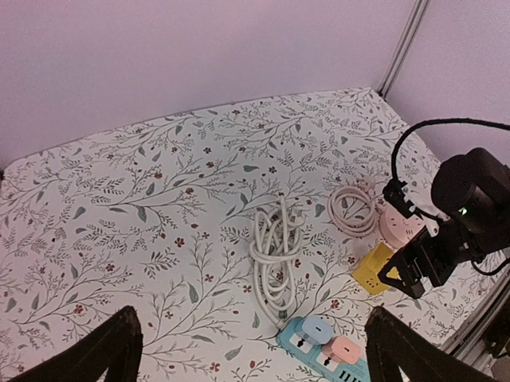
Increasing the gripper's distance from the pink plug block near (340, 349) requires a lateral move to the left.
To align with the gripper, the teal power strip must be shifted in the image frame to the left.
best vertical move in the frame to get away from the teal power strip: up
